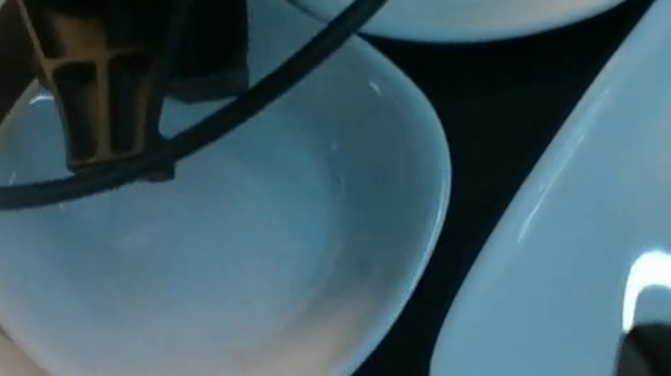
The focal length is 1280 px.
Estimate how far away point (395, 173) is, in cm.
36.0
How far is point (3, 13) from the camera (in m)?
0.403
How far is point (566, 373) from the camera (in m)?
0.339
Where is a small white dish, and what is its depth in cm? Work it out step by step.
Position in the image: (200, 293)
Edges: (36, 364), (449, 174)
Size in pixels = √((449 − 36)² + (364 − 174)²) = 455 px
Real size ≈ 12.7 cm
Distance = focal length × real size ÷ size in pixels = 1280 × 12.7 ÷ 455 = 35.7 cm
